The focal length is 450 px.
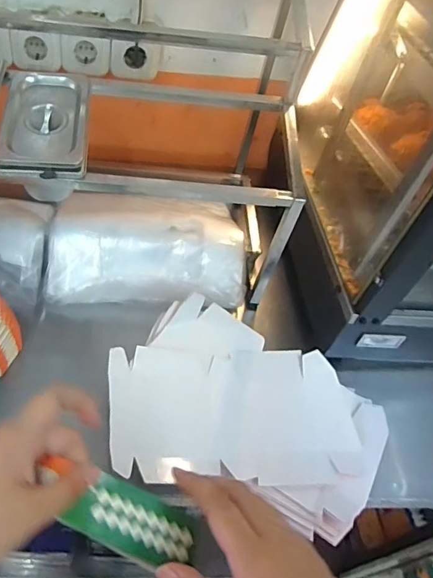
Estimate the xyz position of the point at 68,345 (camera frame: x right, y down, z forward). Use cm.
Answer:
(-30.4, 11.3, 88.7)

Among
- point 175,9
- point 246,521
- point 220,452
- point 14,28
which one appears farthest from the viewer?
point 175,9

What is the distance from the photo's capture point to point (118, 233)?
27.50 inches

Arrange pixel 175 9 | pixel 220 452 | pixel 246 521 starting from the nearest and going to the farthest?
pixel 246 521 < pixel 220 452 < pixel 175 9

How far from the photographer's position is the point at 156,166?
92.6cm

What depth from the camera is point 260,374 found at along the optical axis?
0.658m

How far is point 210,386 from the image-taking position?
631 mm

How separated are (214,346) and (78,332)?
1.188 ft

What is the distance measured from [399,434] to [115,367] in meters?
0.485

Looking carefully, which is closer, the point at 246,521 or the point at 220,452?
the point at 246,521

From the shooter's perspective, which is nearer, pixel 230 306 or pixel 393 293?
pixel 393 293

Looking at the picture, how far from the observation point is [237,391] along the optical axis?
638 mm

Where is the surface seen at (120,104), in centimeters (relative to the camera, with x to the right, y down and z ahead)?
(-18.7, -35.1, 82.0)

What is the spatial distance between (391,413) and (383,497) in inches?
5.08

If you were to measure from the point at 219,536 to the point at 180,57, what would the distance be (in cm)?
74.4

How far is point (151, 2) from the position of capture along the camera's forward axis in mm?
693

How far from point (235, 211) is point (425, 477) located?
0.537 metres

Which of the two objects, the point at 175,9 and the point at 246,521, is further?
the point at 175,9

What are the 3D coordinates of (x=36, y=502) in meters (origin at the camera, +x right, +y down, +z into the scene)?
(-0.105, 0.121, 0.255)

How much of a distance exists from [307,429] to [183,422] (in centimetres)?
16.2

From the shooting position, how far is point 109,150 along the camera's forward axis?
88.6 centimetres

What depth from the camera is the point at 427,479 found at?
2.457 ft

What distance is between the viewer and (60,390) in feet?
0.917
